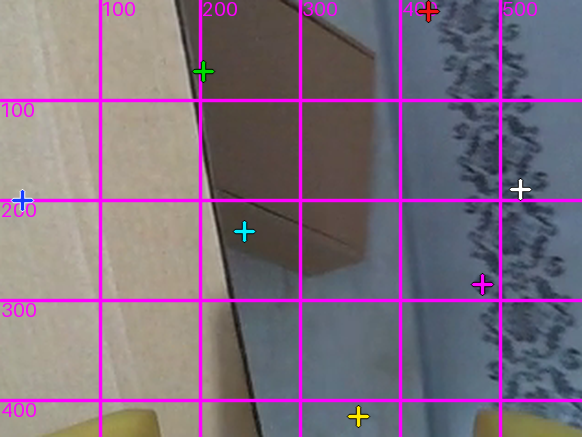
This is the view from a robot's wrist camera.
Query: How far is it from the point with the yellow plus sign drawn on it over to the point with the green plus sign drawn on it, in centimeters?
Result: 23.3 centimetres.
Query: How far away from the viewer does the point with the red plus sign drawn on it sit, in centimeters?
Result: 59.2 centimetres.
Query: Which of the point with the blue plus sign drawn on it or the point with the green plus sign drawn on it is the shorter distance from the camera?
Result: The point with the blue plus sign drawn on it.
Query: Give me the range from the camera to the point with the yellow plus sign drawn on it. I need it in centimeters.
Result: 46.1 centimetres.
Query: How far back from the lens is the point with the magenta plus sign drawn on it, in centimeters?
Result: 51.3 centimetres.
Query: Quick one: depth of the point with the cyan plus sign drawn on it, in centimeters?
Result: 41.1 centimetres.
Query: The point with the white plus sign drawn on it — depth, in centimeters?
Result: 50.1 centimetres.
